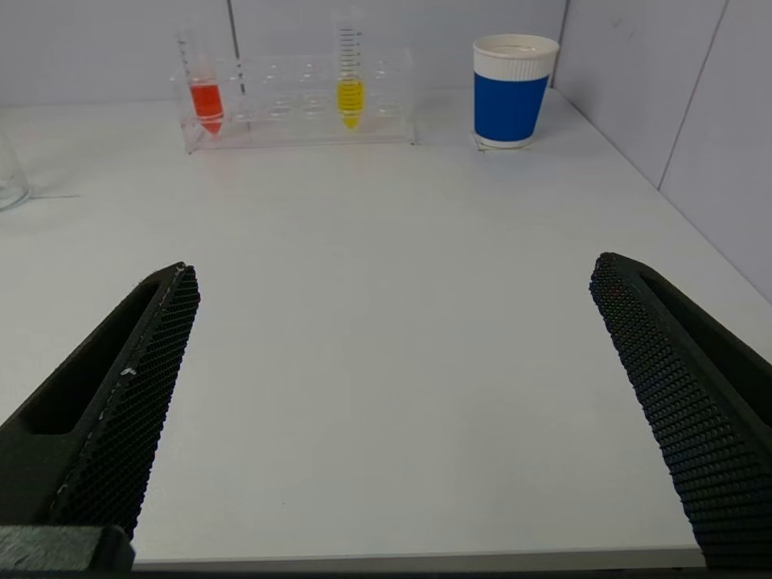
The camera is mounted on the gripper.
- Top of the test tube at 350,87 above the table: 4 inches
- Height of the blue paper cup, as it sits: 4 inches
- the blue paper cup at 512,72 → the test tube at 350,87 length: 6 inches
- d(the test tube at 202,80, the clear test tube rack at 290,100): 4 inches
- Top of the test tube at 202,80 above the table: 3 inches
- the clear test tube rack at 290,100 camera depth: 22 inches
